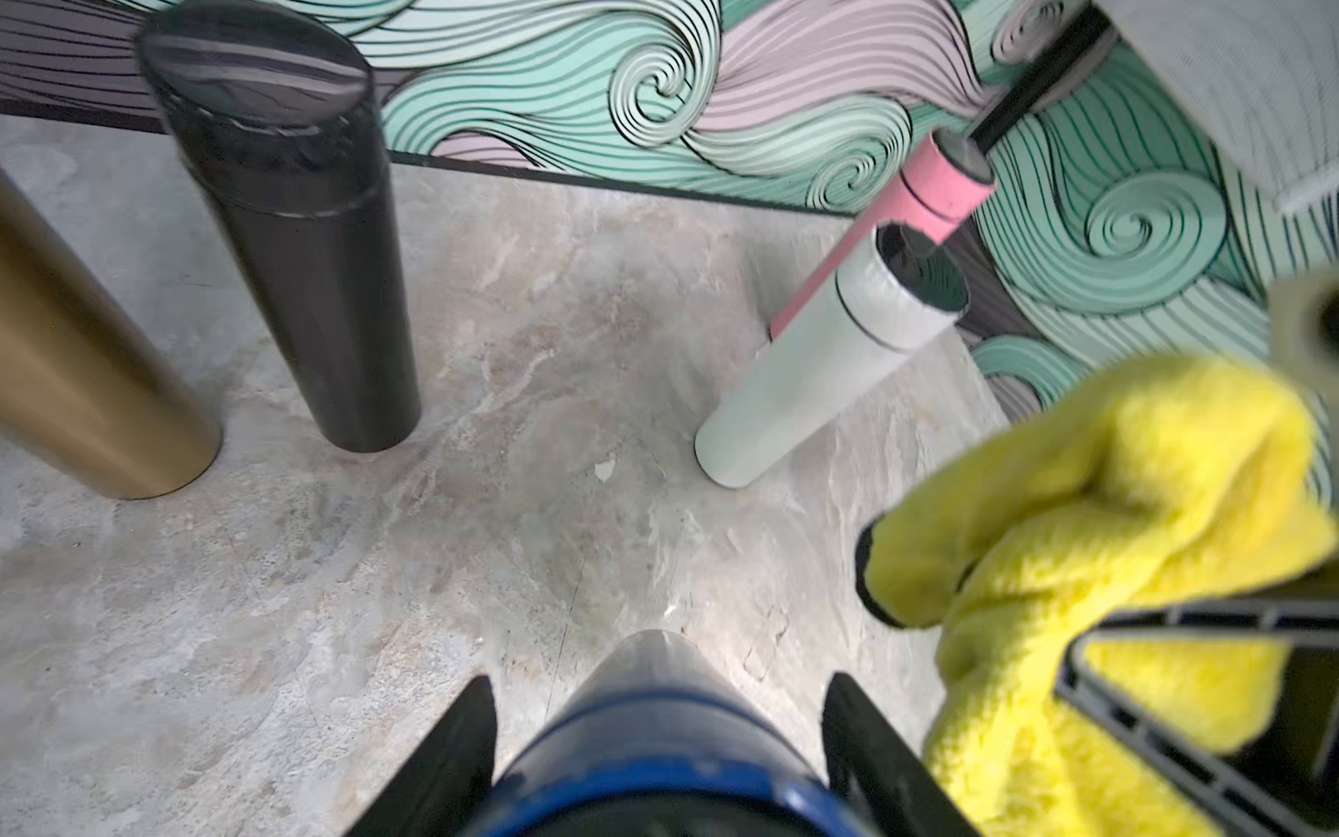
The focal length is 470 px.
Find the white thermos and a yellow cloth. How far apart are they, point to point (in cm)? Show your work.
White thermos: pixel (834, 361), depth ≈ 27.6 cm
Yellow cloth: pixel (1087, 508), depth ≈ 10.6 cm
Gap across the image ≈ 5.3 cm
Depth gap = 27.6 − 10.6 = 17.0 cm
Total distance = √(gap across the image² + depth gap²) = √(5.3² + 17.0²) = 17.8 cm
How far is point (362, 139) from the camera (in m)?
0.163
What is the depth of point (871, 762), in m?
0.073
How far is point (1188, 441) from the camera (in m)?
0.091
